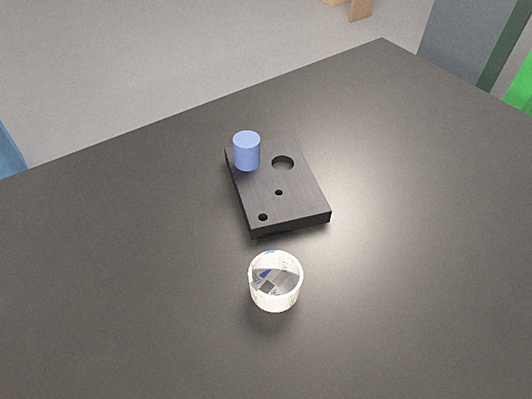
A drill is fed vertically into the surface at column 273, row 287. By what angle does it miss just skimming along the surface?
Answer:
90 deg
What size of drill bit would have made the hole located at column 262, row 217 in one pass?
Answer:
1.2 cm
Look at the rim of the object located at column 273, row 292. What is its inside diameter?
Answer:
4.9 cm
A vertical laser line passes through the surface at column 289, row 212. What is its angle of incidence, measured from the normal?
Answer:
0 deg
